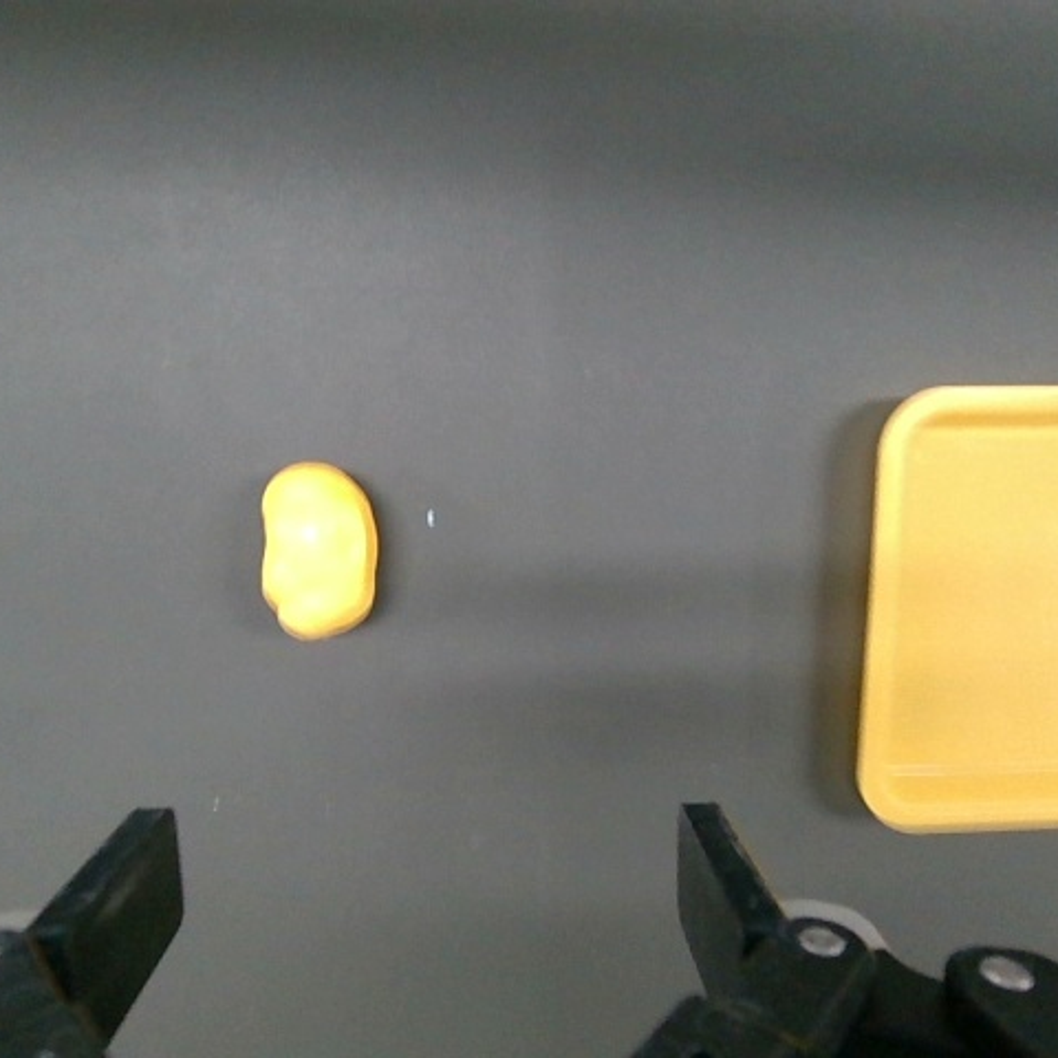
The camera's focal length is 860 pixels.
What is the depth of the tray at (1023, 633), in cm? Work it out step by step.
Real size: about 26.7 cm
Opposite edges: (1020, 389), (1020, 825)
Apparent size = 825 - 389 = 436 px
Depth = focal length * real size / apparent size = 860 * 26.7 / 436 = 52.7 cm
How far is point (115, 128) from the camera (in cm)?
45.7
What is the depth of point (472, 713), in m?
0.519
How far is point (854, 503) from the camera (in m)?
0.509
